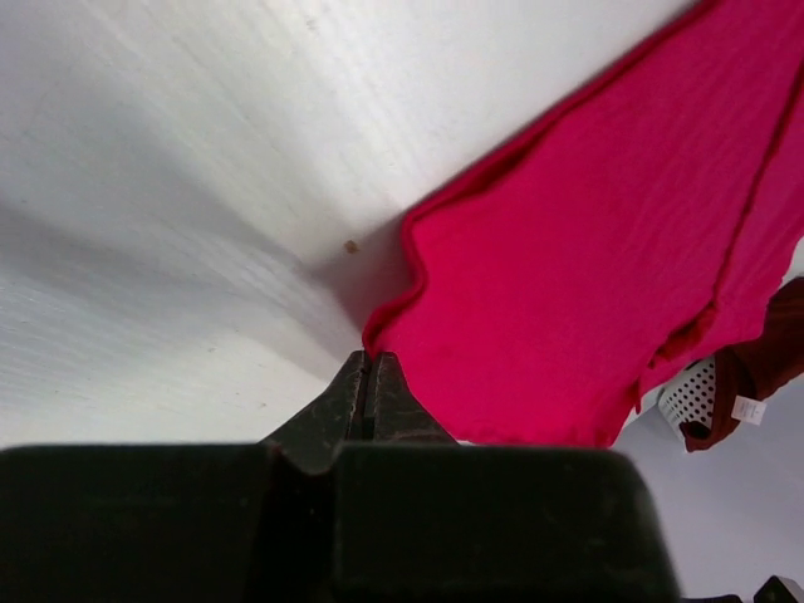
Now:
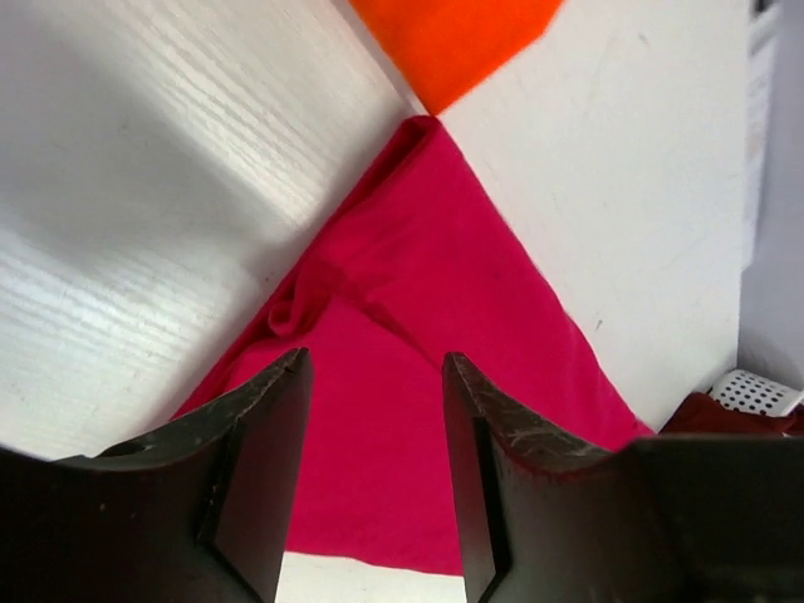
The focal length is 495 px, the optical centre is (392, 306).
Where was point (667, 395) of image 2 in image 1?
[795, 266]
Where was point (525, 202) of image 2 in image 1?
out of view
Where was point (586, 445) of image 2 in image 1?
on the gripper
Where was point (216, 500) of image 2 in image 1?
on the gripper
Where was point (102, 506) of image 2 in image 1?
on the gripper
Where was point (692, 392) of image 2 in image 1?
[799, 276]
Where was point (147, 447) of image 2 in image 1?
on the gripper
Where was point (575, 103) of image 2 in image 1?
out of view
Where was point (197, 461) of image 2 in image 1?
on the gripper
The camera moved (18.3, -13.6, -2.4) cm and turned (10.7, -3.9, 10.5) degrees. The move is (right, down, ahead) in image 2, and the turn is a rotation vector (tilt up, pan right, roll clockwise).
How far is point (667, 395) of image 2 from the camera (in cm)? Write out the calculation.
Same point in image 1: (795, 266)
Lens distortion: small
Corrected for the turn = (795, 266) rotated by (-10.7, 3.9, -10.5) degrees = (842, 279)
Shift in x = 842 - 667 = 175 px
Pixels from centre = 842 - 392 = 450 px
Depth = (focal length × move right - pixels from centre × move ahead) / shift = (495 × 18.3 - 450 × (-2.4)) / 175 = (9058.5 - (-1080)) / 175 = 10138.5 / 175 = 57.9 cm
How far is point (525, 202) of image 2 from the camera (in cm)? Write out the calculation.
Same point in image 1: out of view, so can't triangulate
Estimated depth ≈ 24.5 cm
